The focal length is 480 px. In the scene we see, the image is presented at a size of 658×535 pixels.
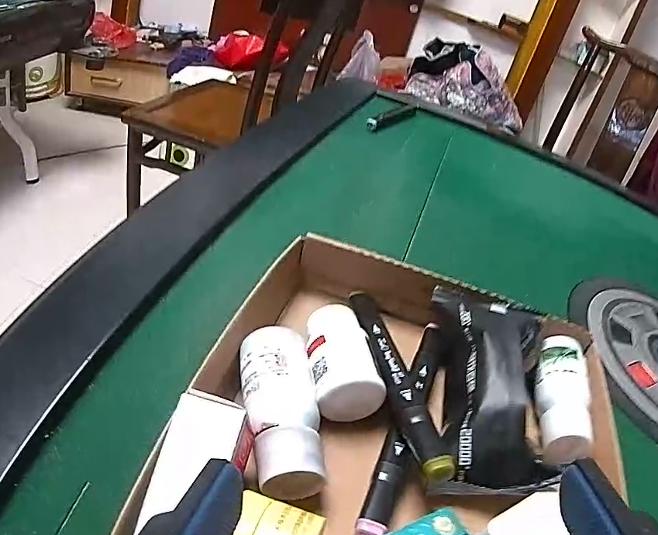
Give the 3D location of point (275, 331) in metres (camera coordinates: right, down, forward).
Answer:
(-0.026, 0.030, 0.227)

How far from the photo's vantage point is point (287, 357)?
0.215 m

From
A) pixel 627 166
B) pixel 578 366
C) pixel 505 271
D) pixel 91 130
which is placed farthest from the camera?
pixel 91 130

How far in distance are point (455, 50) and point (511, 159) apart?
1.376m

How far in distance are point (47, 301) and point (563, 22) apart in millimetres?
2213

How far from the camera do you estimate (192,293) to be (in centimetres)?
29.1

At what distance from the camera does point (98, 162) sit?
187.4 centimetres

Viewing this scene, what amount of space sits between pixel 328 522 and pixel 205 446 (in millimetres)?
68

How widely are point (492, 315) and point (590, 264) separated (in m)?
0.257

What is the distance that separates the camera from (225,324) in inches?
10.80

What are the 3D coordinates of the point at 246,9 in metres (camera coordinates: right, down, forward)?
(-0.470, -1.346, 2.207)

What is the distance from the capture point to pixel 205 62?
82.05 inches

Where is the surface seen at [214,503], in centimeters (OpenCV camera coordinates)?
(-2.6, 5.0, 9.2)

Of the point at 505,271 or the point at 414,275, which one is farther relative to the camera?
the point at 505,271

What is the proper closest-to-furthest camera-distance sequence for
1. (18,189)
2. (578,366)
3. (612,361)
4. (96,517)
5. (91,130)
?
1. (96,517)
2. (578,366)
3. (612,361)
4. (18,189)
5. (91,130)

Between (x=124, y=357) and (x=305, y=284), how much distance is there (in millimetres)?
123

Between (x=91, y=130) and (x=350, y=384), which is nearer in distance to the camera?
(x=350, y=384)

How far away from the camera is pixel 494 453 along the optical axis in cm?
19.6

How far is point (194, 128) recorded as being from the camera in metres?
1.143

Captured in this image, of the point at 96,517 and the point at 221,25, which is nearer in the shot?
the point at 96,517

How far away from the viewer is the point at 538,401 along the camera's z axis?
248 mm

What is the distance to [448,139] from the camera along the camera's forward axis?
61.5 cm

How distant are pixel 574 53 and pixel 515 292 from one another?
2.029 metres
